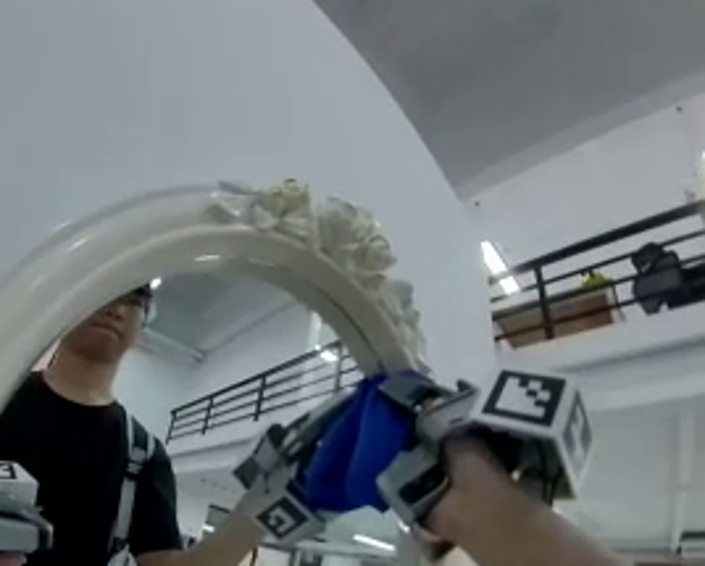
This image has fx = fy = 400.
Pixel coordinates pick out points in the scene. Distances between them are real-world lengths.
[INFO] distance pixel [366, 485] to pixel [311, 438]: 10.1 cm
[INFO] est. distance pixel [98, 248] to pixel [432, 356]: 49.1 cm
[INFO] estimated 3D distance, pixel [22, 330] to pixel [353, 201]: 47.4 cm
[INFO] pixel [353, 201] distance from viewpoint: 59.3 cm
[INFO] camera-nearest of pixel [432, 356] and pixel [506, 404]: pixel [506, 404]
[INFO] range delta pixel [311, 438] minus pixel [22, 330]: 23.8 cm
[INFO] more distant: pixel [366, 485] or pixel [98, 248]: pixel [366, 485]
